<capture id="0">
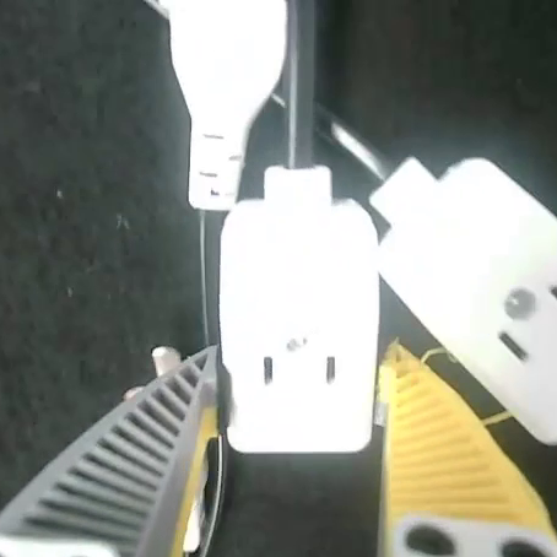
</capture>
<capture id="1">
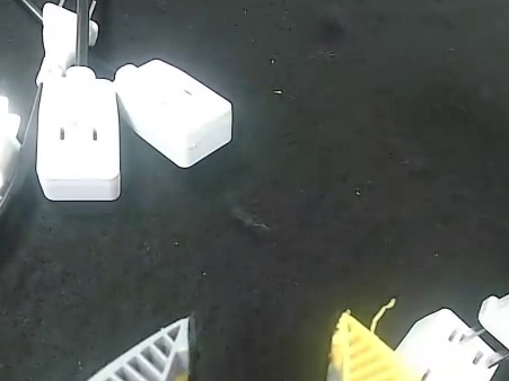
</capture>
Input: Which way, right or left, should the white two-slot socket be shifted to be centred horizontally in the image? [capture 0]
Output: Left.
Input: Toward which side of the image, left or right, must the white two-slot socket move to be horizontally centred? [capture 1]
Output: Right.
